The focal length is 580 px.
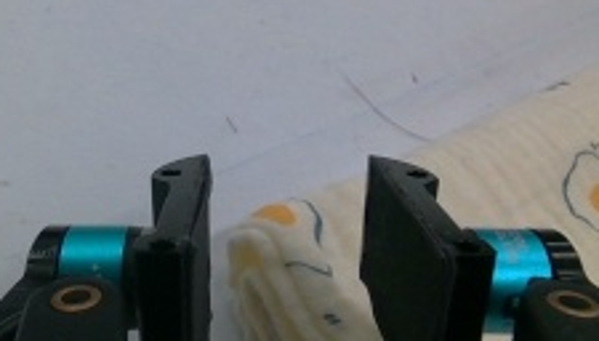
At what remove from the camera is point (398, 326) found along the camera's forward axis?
89 millimetres

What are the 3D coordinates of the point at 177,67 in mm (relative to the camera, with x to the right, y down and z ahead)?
(-35, -29, 162)

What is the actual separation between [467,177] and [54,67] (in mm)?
110

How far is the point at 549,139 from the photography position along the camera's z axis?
0.160 meters

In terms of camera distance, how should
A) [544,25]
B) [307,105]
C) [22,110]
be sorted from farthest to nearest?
[544,25] → [307,105] → [22,110]

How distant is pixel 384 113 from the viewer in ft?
0.578

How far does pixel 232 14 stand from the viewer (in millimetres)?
181

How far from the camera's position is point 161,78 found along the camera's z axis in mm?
158

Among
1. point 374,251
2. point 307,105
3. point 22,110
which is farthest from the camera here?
point 307,105

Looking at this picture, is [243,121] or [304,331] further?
[243,121]

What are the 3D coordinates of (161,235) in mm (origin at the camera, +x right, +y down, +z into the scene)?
(-18, 8, 71)

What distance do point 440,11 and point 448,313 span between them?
0.528ft

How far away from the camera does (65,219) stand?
12.7 centimetres

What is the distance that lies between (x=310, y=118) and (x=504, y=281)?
3.76 inches

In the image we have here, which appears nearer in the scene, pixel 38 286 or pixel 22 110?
pixel 38 286

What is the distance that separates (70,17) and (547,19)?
172 millimetres

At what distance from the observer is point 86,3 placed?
6.53 inches

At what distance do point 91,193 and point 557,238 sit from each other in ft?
0.319

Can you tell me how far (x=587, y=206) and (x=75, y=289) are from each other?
12.8cm

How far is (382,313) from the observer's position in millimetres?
103

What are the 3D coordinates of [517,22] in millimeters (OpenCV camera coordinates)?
(79, -54, 223)

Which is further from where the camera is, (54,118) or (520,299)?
(54,118)

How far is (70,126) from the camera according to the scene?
0.461ft
